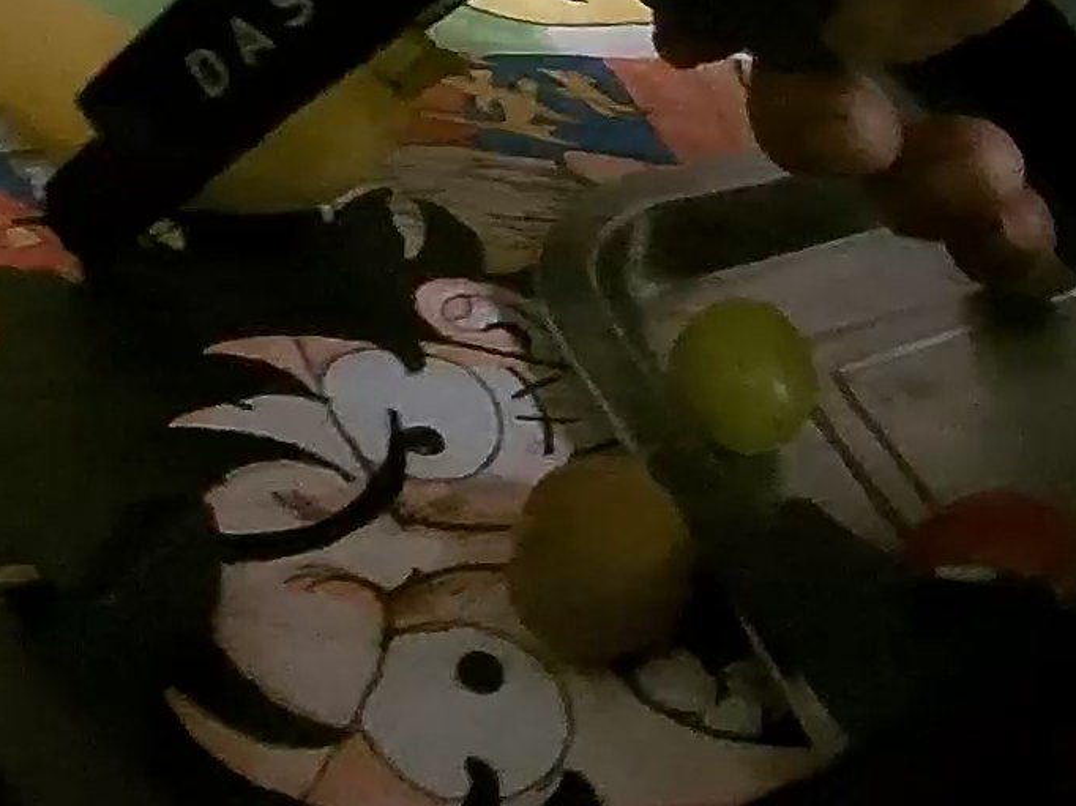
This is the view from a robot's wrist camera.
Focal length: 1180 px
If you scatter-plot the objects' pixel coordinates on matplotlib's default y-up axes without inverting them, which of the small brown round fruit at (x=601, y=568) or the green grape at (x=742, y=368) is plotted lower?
the green grape
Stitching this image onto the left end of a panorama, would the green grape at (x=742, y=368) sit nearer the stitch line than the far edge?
yes
